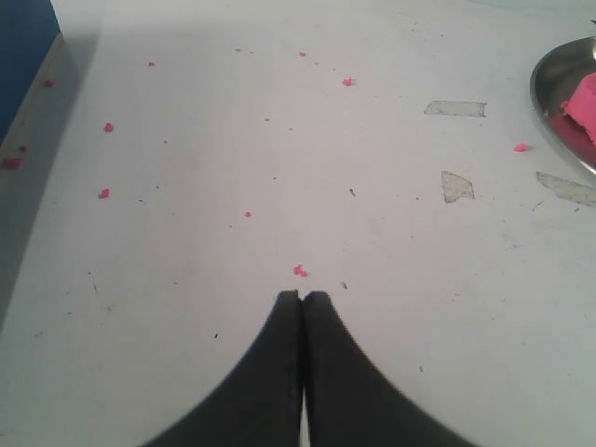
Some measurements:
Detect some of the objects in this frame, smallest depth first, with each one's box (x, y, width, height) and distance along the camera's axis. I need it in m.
gray tape piece: [535, 171, 61, 36]; 0.304 m
gray tape piece: [441, 170, 34, 34]; 0.305 m
pink sponge: [561, 73, 35, 72]; 0.313 m
gray tape piece: [424, 101, 63, 16]; 0.369 m
metal bowl: [531, 37, 65, 137]; 0.377 m

